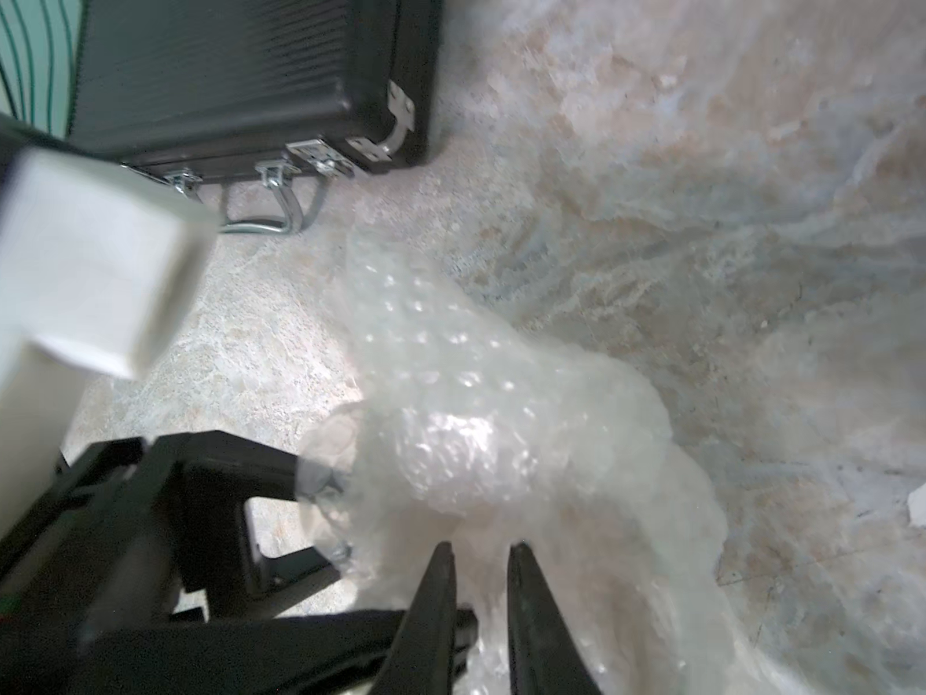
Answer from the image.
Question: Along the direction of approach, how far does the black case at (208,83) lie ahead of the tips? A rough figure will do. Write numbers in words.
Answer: twenty centimetres

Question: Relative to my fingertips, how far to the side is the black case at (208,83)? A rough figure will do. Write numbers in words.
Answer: left: sixteen centimetres

